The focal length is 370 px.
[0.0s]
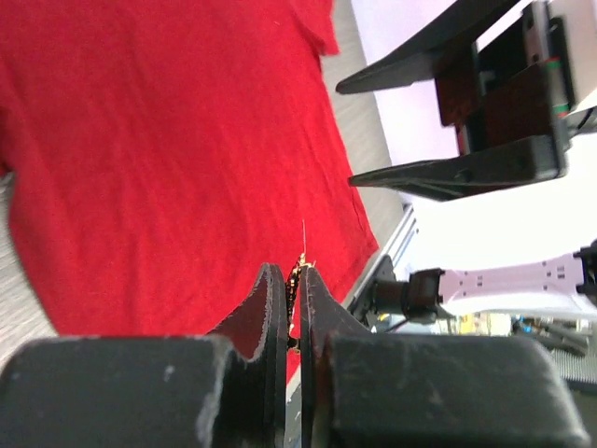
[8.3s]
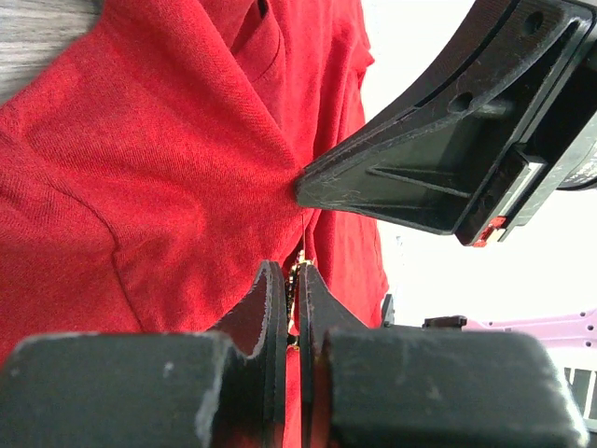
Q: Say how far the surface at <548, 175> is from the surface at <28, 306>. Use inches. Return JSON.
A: {"answer_in": 7.7}
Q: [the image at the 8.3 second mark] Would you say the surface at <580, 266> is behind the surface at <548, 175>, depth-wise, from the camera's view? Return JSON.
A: {"answer": true}
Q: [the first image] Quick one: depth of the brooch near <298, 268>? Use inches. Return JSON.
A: {"answer_in": 5.4}
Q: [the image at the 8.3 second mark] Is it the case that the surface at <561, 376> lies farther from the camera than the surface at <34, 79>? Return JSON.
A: {"answer": false}
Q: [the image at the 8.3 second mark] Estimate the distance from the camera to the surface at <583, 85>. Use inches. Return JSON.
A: {"answer_in": 5.2}
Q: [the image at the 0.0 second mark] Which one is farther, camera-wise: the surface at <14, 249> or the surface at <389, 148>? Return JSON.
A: {"answer": "surface at <389, 148>"}
